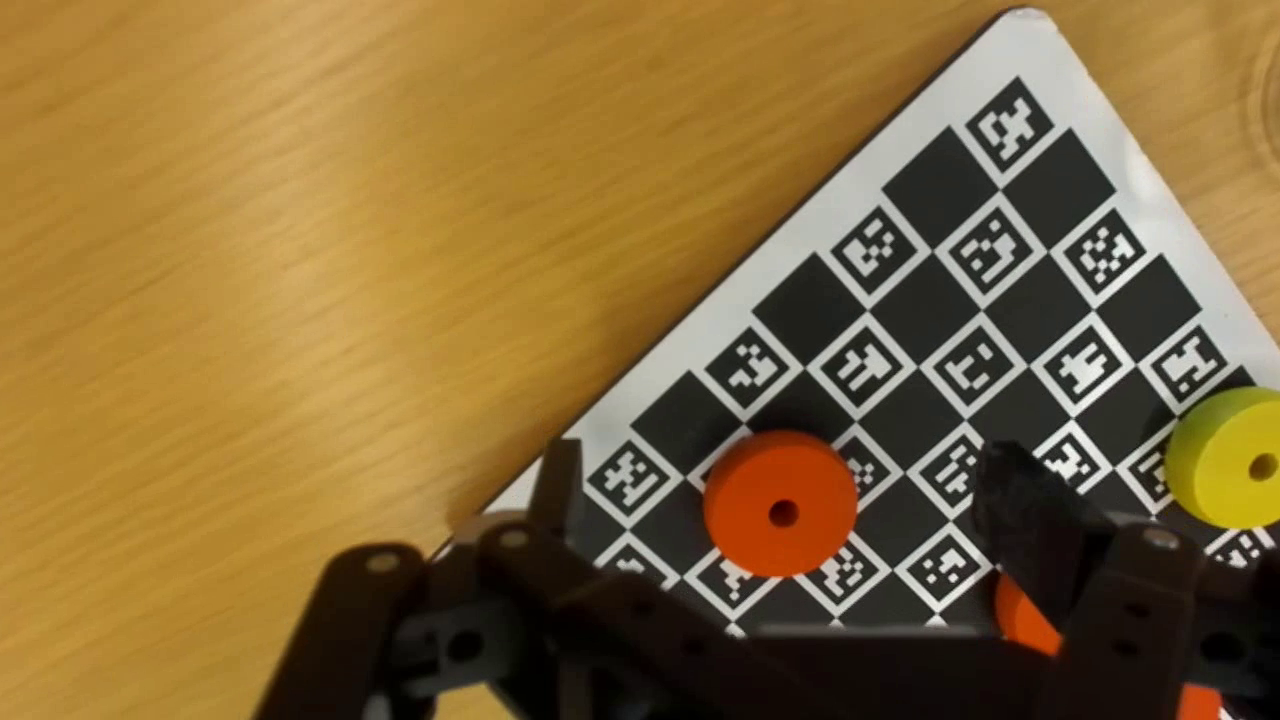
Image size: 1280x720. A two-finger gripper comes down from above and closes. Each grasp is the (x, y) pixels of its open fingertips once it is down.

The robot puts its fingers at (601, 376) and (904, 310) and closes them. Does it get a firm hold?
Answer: No

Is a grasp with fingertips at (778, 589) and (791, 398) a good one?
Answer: Yes

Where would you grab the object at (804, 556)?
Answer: [[671, 552], [882, 441]]

